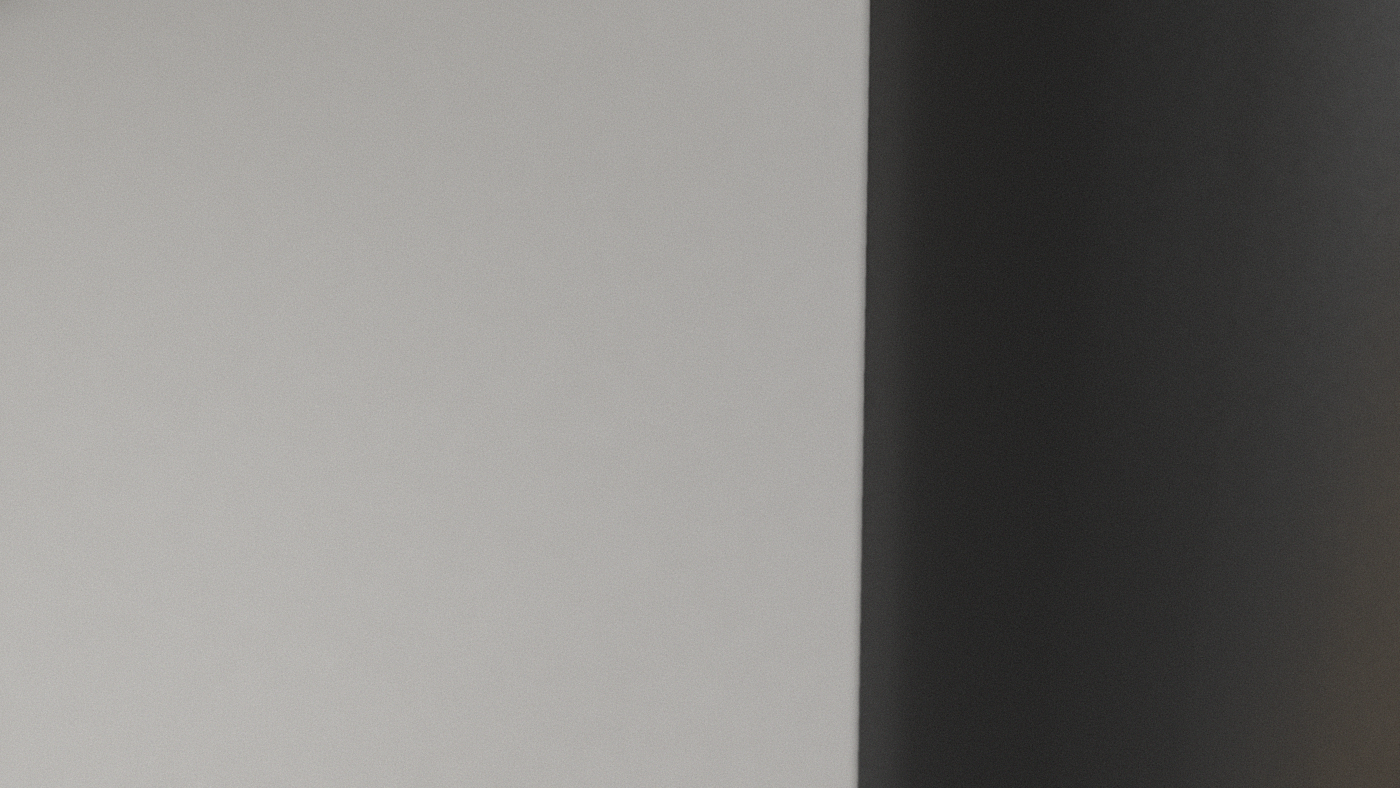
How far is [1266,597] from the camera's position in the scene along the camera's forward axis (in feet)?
0.647

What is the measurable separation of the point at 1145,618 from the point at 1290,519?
0.053ft

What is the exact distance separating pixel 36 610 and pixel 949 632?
1945 mm

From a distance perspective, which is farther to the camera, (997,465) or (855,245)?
(855,245)

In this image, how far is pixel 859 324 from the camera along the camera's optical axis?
2434 millimetres

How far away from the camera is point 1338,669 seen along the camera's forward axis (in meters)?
0.202

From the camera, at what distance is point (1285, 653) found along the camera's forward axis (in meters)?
0.201

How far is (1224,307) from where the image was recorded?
181mm

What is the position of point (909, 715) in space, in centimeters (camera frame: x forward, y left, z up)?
(22.6, -2.1, -3.2)

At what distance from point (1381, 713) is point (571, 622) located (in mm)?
1856

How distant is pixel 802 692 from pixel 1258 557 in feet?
5.908

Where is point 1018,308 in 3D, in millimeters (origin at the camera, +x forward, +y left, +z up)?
(190, -26, 7)

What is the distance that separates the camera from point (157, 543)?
6.988 ft

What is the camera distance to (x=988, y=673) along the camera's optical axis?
0.214 m

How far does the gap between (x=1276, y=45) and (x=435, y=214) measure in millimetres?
2465

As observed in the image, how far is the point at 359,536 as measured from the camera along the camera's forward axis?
7.025 ft

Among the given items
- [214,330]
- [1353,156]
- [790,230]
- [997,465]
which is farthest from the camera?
[790,230]

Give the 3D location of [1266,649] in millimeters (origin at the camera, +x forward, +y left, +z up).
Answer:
(201, -49, -22)

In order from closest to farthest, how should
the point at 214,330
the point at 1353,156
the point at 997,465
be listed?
the point at 1353,156 < the point at 997,465 < the point at 214,330

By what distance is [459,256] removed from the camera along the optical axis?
2.532 metres

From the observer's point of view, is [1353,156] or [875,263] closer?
[1353,156]
